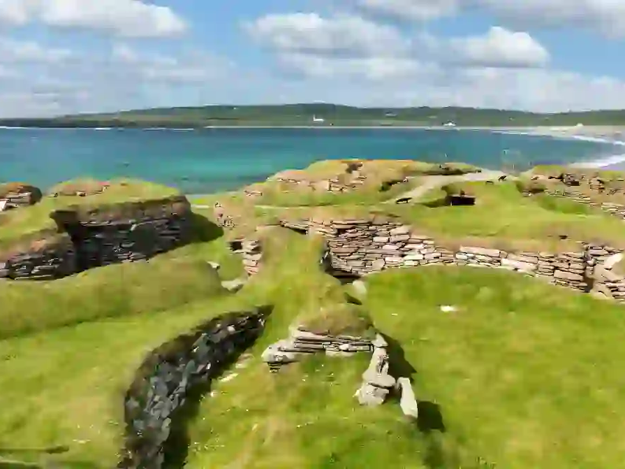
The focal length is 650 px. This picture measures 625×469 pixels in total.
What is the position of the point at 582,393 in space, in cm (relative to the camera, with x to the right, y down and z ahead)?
(641, 376, 1518)

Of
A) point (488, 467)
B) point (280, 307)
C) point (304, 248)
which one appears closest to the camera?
point (488, 467)

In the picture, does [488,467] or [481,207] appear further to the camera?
[481,207]

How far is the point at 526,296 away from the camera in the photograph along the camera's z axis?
2087 cm

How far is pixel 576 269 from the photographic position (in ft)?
70.0

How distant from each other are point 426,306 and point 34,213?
16.4 metres

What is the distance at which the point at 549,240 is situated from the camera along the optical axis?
876 inches

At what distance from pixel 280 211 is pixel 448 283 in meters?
10.3

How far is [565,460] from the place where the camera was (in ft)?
42.0

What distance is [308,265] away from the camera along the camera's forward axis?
22438 millimetres

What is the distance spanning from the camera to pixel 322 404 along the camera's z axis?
14.2m

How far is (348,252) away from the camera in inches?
997

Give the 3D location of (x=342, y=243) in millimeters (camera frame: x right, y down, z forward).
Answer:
(1175, 352, 25413)

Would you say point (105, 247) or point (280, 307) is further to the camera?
point (105, 247)

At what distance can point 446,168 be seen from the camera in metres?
48.6

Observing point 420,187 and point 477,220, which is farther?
point 420,187

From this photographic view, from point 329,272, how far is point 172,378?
967 centimetres

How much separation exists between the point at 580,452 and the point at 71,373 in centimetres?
1095

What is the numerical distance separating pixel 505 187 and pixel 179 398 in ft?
76.7

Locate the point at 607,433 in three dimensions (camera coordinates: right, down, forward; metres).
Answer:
(6.25, 4.22, 13.54)

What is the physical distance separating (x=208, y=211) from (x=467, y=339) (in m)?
22.3

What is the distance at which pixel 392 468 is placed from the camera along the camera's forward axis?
11.2 meters

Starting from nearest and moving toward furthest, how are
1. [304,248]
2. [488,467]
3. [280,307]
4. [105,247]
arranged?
[488,467] < [280,307] < [304,248] < [105,247]
